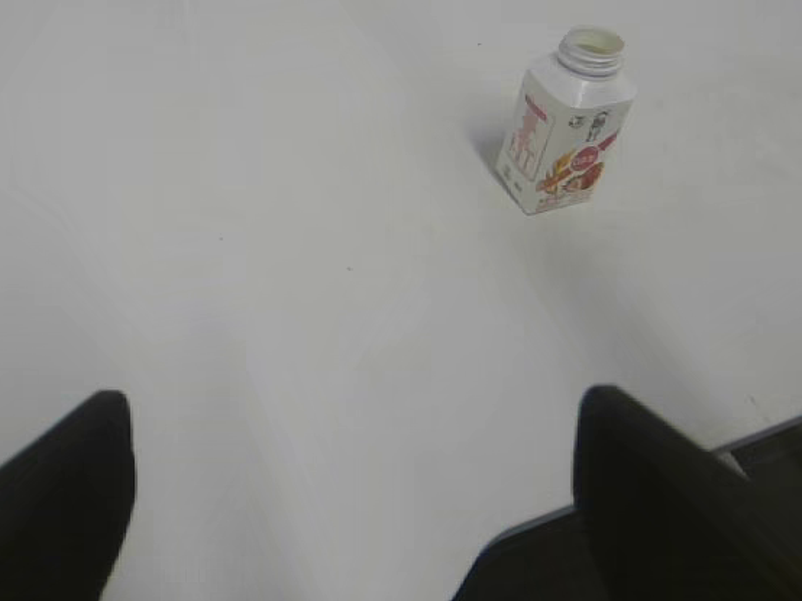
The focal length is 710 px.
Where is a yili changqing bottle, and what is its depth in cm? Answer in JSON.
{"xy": [566, 125], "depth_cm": 35.9}
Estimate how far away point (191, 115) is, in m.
0.464
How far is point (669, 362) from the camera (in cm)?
34.1
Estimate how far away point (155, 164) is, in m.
0.429
